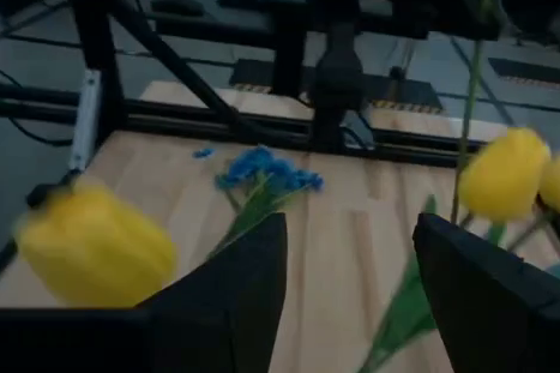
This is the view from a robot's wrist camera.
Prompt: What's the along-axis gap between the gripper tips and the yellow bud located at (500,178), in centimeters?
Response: 6 cm

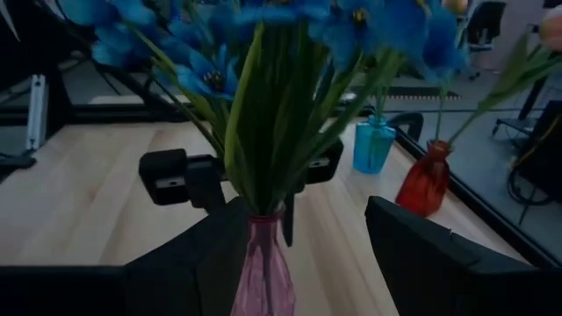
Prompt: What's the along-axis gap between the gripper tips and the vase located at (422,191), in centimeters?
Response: 28 cm

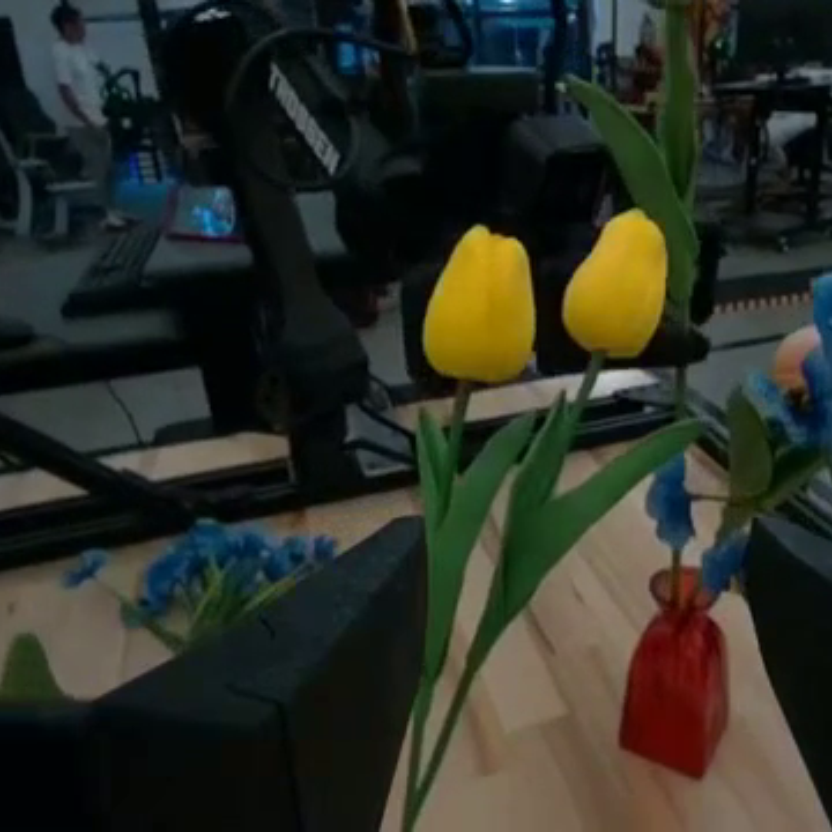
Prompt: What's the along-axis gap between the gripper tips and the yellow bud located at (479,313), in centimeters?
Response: 12 cm

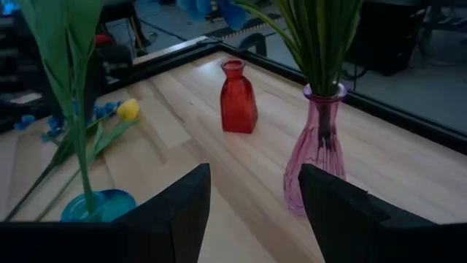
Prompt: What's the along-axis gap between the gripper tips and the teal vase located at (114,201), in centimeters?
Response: 8 cm

